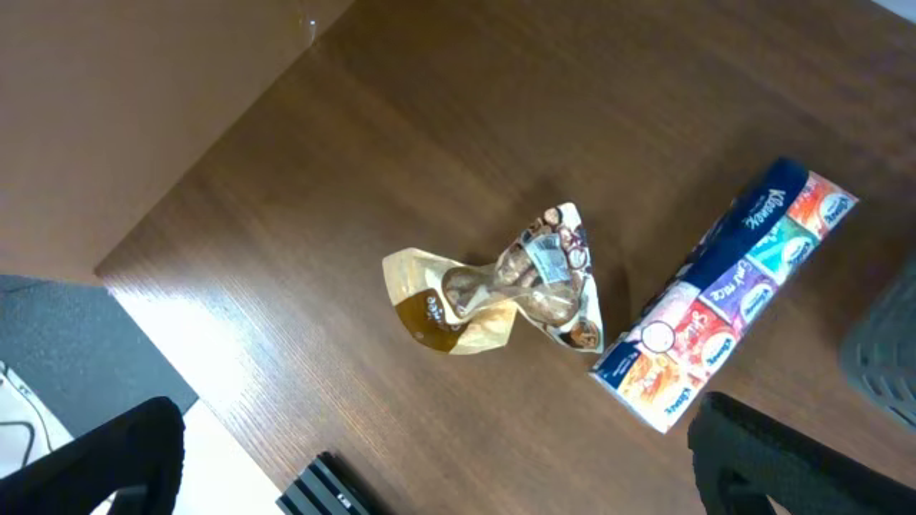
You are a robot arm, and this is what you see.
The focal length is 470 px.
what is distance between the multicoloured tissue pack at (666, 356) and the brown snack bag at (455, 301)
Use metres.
0.191m
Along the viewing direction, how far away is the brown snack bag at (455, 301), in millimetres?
442mm
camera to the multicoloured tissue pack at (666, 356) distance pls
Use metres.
0.397m
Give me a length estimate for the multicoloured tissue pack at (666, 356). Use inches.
10.4in
